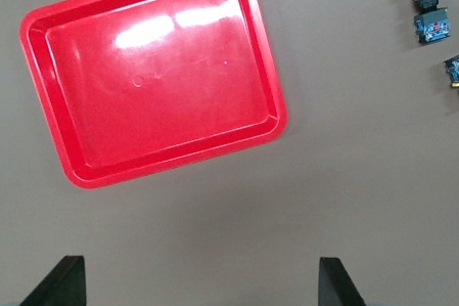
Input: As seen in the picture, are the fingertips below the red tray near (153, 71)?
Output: Yes.
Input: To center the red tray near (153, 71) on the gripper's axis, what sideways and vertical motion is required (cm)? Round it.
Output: Go 10 centimetres left and 9 centimetres up.
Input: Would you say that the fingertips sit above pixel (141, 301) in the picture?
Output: Yes.
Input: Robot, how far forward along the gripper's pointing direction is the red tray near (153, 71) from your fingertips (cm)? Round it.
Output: Roughly 42 centimetres ahead of the tips.
